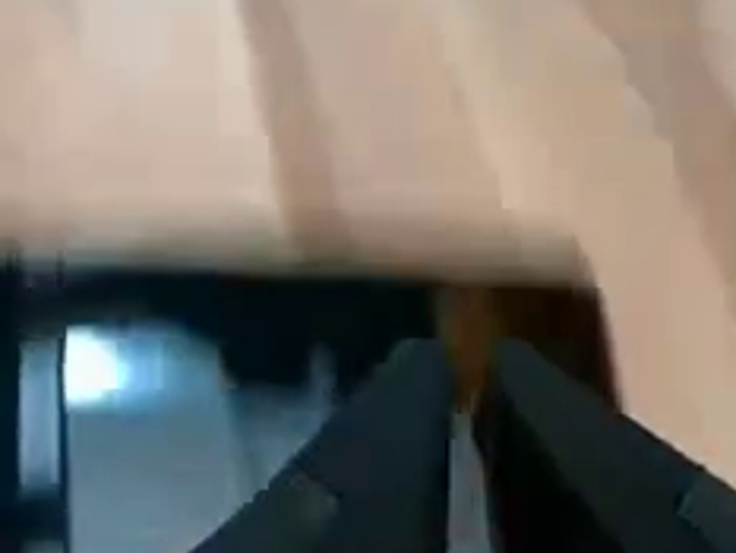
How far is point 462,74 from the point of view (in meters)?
0.220

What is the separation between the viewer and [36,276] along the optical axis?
0.182 meters

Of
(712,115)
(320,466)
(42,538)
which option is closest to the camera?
(320,466)

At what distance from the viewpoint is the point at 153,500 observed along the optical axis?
160mm

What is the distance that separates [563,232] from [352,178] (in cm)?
4.2

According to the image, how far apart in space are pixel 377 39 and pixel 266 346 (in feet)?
0.271

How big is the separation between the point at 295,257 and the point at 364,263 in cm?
1.3

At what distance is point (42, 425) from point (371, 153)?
8.2 centimetres

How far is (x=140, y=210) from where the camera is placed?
7.60 inches

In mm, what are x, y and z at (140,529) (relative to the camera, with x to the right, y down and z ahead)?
(-34, 38, 158)

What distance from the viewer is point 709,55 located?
228mm

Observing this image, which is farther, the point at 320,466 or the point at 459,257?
the point at 459,257

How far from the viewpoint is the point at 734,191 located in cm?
20.5

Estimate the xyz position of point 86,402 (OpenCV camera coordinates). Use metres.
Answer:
(-0.046, 0.020, 0.169)

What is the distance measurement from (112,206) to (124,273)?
0.016 metres

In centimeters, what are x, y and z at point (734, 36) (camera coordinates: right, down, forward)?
(8.5, -5.6, 23.2)

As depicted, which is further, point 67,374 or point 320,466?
point 67,374

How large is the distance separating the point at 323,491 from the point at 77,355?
0.113 metres

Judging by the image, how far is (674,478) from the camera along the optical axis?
73 mm

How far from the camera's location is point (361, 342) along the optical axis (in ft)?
0.587

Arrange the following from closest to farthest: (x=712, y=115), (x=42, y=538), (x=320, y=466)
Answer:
(x=320, y=466) < (x=42, y=538) < (x=712, y=115)

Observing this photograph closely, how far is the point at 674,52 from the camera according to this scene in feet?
0.749
